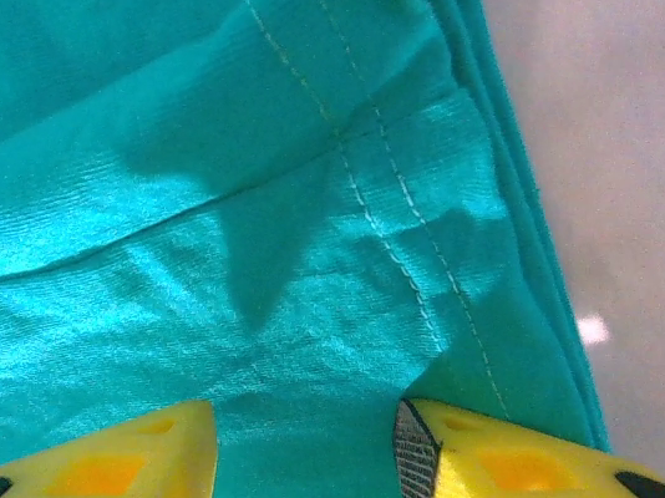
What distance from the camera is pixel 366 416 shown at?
0.308 feet

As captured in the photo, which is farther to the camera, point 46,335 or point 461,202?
point 46,335

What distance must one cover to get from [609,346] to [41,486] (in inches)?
3.43

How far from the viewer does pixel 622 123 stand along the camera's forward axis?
70 millimetres

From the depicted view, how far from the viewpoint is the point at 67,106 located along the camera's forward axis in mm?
81

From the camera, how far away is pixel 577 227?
0.077 m

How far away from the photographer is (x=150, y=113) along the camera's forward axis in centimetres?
7.6

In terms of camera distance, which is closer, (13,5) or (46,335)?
(13,5)

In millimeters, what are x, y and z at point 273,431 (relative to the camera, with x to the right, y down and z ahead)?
(-12, 37, 99)

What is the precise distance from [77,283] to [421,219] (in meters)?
0.065

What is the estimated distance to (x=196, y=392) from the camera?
9.7 cm

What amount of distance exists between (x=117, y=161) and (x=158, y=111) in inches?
0.44

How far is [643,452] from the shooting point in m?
0.090

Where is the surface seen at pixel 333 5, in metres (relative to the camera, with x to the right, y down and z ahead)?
(0.000, -0.034, 0.067)

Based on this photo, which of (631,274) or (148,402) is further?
(148,402)

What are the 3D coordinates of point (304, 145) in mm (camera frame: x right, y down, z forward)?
(-4, -16, 76)

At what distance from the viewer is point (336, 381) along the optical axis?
0.091m

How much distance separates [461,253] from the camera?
7.8 cm

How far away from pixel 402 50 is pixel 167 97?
1.43 inches

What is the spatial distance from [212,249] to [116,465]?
36mm
